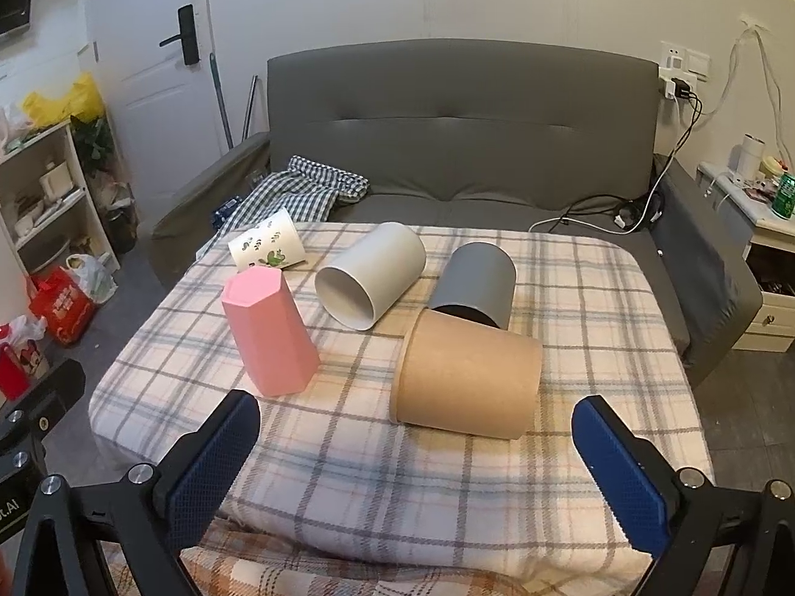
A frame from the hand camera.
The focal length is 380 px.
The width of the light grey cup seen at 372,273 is 0.066 m.
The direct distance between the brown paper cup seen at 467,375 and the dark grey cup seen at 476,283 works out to 0.097 m.
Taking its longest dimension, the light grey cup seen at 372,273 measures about 0.116 m.
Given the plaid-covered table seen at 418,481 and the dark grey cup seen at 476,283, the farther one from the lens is the dark grey cup.
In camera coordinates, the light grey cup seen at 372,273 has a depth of 0.324 m.
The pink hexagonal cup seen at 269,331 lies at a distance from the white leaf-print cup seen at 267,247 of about 0.172 m.
